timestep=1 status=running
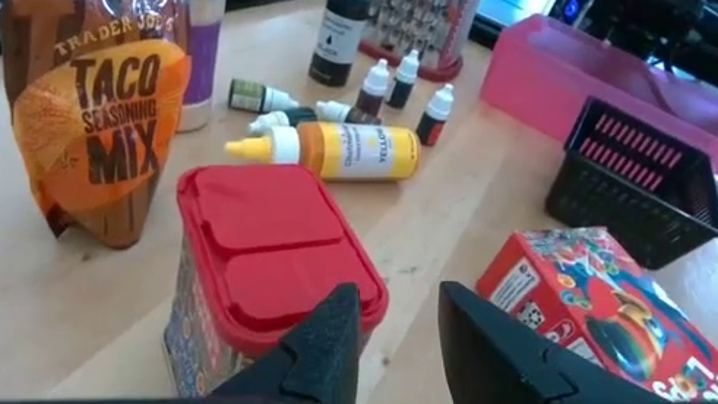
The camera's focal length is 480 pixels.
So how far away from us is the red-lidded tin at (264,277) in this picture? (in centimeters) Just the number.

11.5

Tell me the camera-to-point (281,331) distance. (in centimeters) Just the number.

10.8

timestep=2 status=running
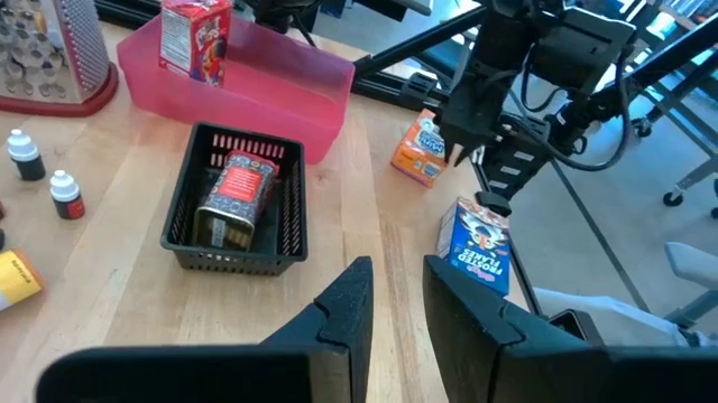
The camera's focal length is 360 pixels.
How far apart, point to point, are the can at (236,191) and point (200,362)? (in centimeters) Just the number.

28.4

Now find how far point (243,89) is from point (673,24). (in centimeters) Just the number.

392.1

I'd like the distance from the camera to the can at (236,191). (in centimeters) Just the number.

30.4

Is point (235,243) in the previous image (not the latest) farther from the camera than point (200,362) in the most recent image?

Yes

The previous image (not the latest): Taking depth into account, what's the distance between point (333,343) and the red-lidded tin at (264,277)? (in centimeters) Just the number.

4.5

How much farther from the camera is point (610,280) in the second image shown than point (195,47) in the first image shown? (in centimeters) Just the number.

166.5

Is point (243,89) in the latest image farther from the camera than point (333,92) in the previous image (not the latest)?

Yes

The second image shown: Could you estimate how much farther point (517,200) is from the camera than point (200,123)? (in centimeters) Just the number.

176.3

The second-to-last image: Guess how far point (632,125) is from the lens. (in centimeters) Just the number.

38.7

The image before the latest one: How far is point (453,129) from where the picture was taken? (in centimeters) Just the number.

41.1

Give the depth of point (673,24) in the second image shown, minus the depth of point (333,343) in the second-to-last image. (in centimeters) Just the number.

289.6

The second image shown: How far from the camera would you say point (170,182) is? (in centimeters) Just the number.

36.7

